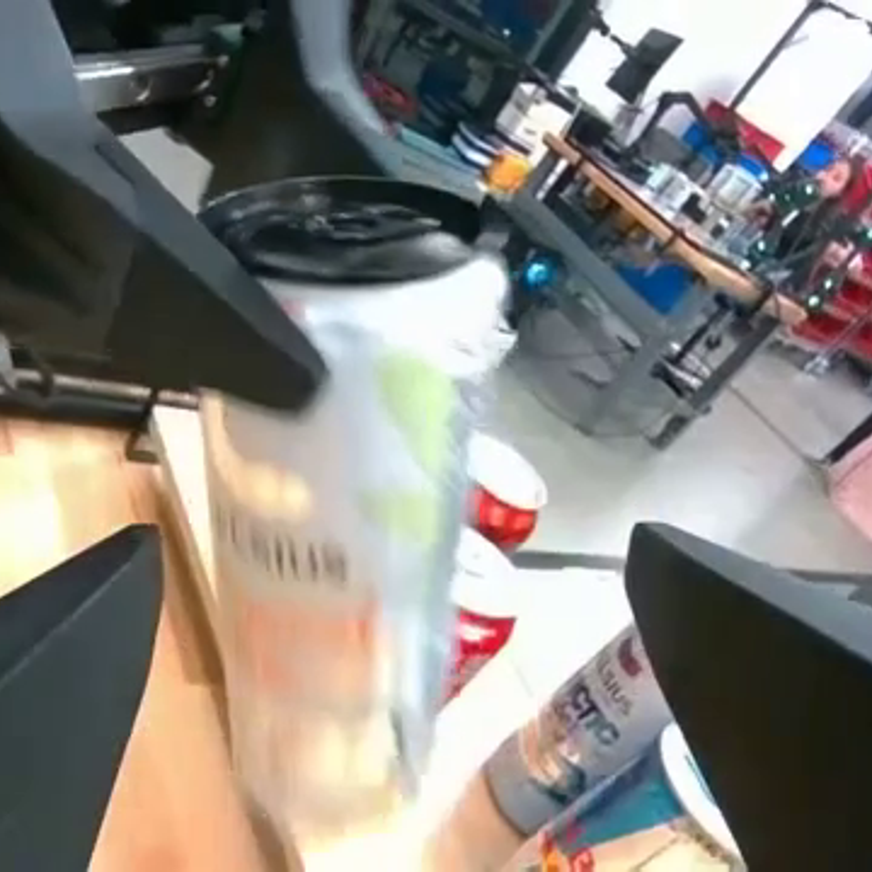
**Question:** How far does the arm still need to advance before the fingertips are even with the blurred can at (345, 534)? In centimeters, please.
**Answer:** 3.8 cm

